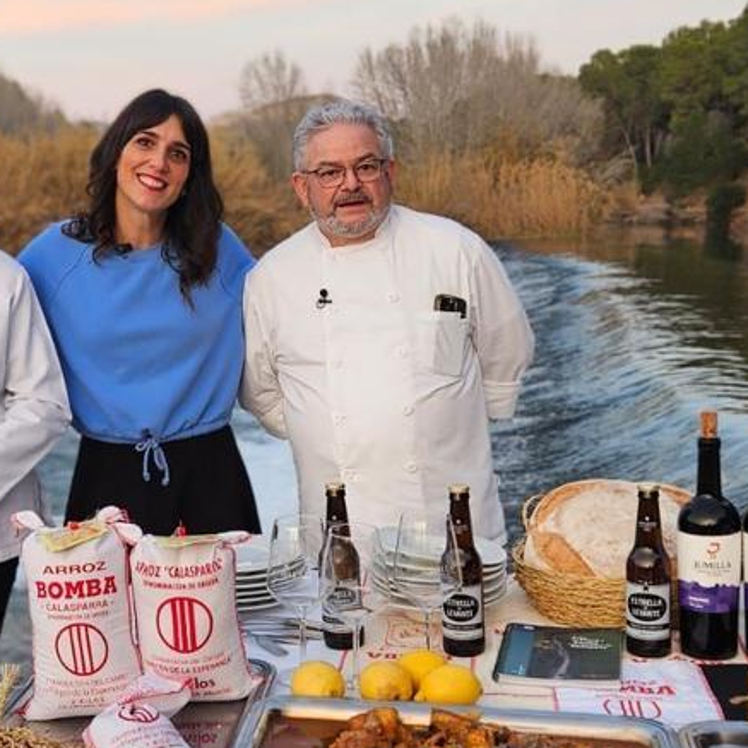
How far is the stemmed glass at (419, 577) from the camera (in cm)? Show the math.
Edge pixels: (443, 524), (422, 646)
Actual size: about 22.5 cm
Size in the image = sqrt((443 - 422)^2 + (646 - 524)^2) = 124 px
Focal length: about 1270 px
Distance from the camera = focal length * actual size / size in the image = 1270 * 22.5 / 124 = 230.4 cm
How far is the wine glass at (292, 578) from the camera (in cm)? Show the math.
Edge pixels: (294, 517), (304, 654)
Actual size: about 26.0 cm
Size in the image = sqrt((304 - 294)^2 + (654 - 517)^2) = 137 px
Distance from the camera = focal length * actual size / size in the image = 1270 * 26.0 / 137 = 241.0 cm
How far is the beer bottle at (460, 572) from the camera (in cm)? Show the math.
Edge pixels: (463, 486), (462, 659)
Actual size: about 30.5 cm
Size in the image = sqrt((463 - 462)^2 + (659 - 486)^2) = 173 px
Distance from the camera = focal length * actual size / size in the image = 1270 * 30.5 / 173 = 223.9 cm
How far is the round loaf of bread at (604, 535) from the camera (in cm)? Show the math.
Edge pixels: (522, 516), (675, 531)
Actual size: about 30.2 cm
Size in the image = sqrt((675 - 522)^2 + (531 - 516)^2) = 154 px
Distance from the camera = focal length * actual size / size in the image = 1270 * 30.2 / 154 = 249.1 cm
